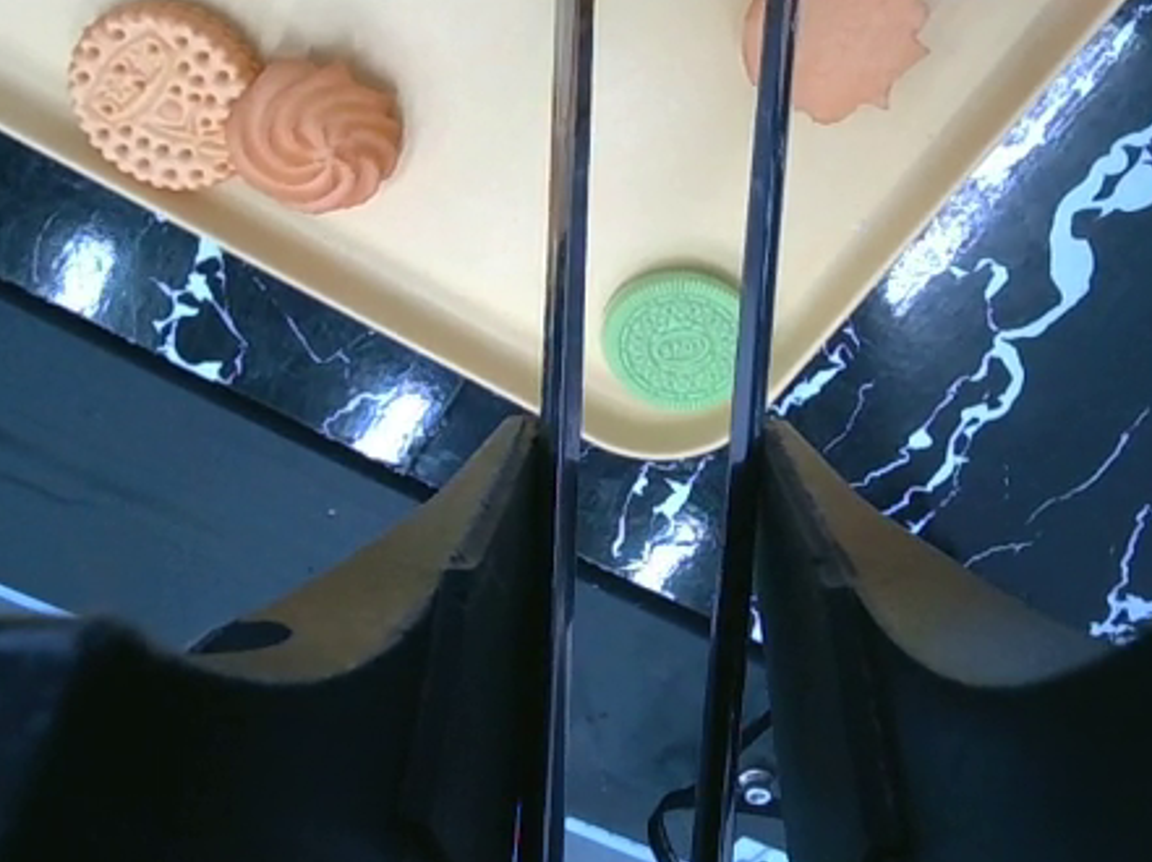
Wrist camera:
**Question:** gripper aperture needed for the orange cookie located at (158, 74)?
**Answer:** 3.9 cm.

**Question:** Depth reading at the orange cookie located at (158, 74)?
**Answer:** 24.9 cm.

